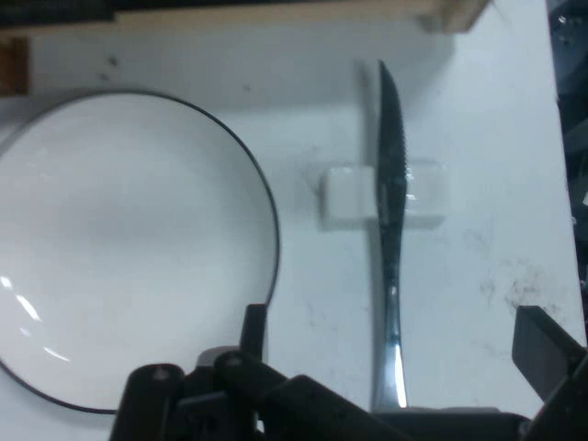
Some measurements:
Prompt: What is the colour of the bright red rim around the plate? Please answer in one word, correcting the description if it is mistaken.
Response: Black

Prompt: distance between the white black-rimmed plate at (x=118, y=248) and the knife at (x=391, y=239) (centimetres)? Digits only.
Response: 15.8

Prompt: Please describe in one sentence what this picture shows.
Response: The picture shows a round white plate with a dark rim beside a metal knife resting across a small white block on a pale surface, with parts of a black gripper at the bottom edge.

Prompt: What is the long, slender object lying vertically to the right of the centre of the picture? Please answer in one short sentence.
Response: It is a metal knife.

Prompt: Estimate how far from the lens the knife at (x=391, y=239) is. Give it in centimetres. Digits only.
Response: 31.7

